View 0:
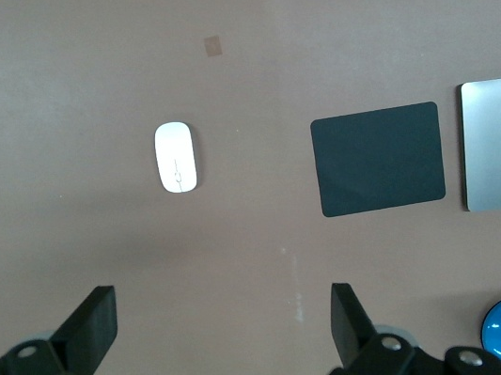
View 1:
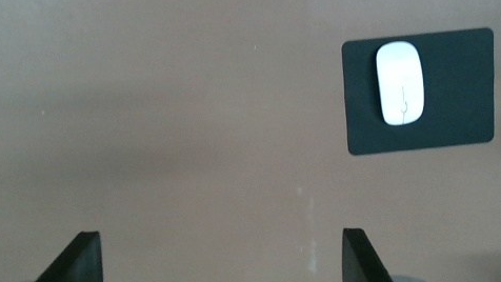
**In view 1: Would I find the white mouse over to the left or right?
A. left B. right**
B. right

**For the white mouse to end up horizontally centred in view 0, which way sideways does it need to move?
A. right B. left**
A. right

